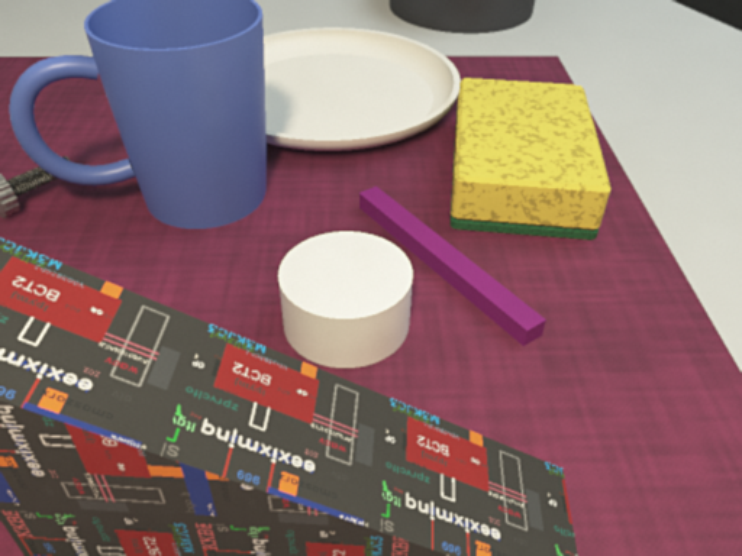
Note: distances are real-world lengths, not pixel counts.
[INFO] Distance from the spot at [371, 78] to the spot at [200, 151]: 19.3 cm
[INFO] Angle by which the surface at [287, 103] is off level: 0°
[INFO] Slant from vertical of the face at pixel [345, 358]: 0°
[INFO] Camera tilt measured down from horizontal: 41°
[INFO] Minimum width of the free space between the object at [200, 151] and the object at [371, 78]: 1.1 cm
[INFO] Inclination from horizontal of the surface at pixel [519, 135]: 0°
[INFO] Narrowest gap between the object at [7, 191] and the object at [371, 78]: 8.6 cm
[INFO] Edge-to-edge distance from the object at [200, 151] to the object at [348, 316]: 6.3 cm
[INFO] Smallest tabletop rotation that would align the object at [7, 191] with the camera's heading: 40°
